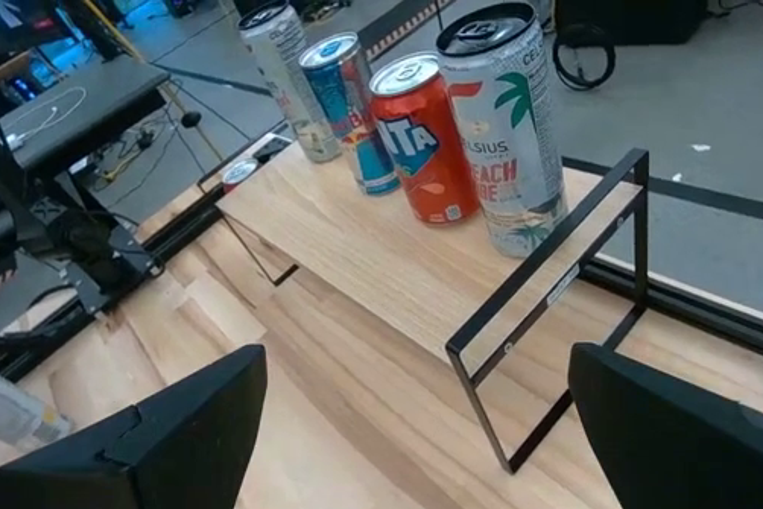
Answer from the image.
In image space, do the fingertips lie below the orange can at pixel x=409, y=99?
yes
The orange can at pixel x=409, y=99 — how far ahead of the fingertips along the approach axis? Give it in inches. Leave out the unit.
10
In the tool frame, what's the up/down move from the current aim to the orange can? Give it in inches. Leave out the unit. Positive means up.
2
